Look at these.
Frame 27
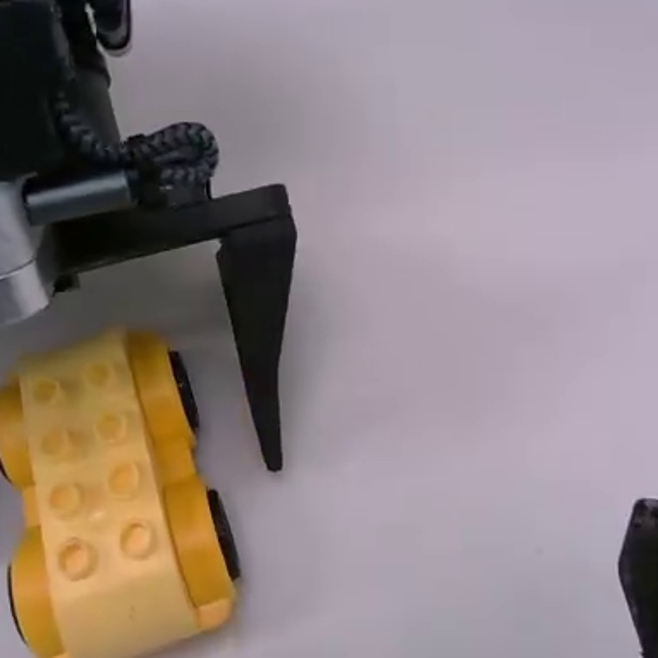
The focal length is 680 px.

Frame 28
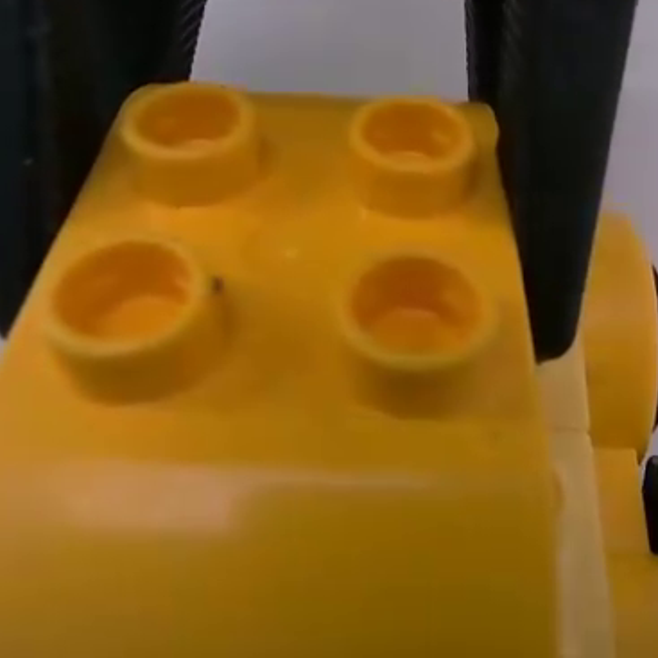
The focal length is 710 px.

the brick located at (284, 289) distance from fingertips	59 mm
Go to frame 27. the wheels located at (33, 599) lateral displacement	68 mm to the left
